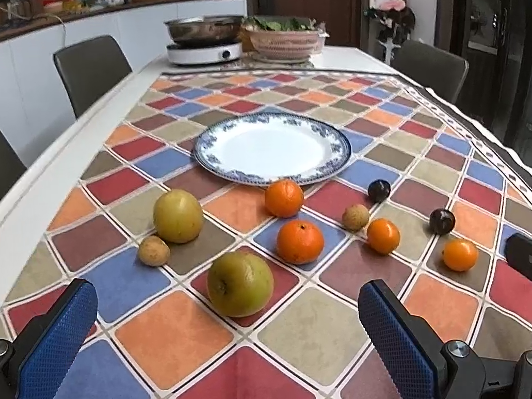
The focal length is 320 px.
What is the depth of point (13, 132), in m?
0.960
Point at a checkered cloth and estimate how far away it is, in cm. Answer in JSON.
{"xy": [241, 363], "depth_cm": 19.5}
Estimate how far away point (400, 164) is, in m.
0.396
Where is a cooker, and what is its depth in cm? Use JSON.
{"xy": [203, 53], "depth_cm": 87.7}
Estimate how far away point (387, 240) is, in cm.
25.4
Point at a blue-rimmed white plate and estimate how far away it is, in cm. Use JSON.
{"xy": [272, 151], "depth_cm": 43.5}
